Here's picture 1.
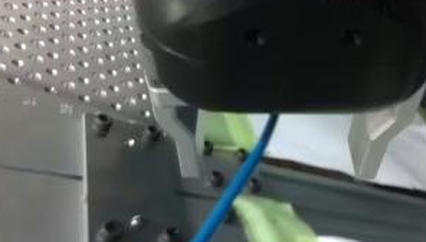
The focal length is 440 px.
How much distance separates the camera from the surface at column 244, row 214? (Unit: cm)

26.4

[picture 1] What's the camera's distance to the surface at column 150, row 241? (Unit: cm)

21.4

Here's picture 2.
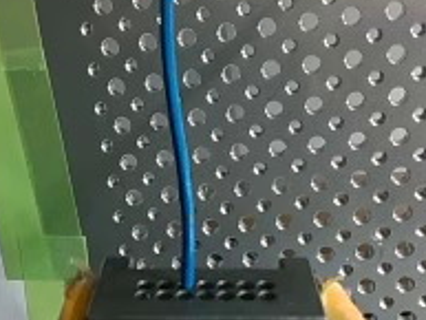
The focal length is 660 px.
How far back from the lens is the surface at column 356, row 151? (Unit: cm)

34.0

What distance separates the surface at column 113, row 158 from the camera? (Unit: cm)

35.5

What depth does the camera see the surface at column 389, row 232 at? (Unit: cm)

34.8

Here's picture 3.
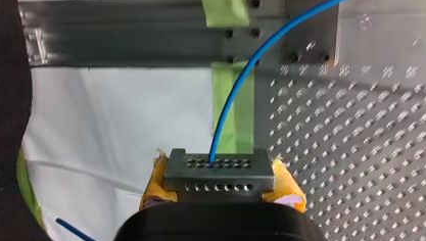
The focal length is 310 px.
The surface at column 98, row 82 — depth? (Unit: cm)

44.3

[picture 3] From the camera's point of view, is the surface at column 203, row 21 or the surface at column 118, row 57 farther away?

surface at column 118, row 57

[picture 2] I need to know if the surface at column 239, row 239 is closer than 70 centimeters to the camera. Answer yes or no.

Yes

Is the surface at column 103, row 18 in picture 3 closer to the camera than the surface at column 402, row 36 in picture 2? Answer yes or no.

No

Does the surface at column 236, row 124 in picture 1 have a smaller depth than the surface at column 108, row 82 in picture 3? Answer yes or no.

Yes

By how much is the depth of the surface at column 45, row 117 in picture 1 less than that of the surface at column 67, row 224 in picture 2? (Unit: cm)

11.3

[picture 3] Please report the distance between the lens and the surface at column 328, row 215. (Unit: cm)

37.0

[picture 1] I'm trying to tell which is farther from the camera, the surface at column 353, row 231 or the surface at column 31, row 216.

surface at column 353, row 231

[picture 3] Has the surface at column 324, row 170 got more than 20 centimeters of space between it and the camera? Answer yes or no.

Yes

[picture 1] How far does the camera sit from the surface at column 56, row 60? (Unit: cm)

30.4

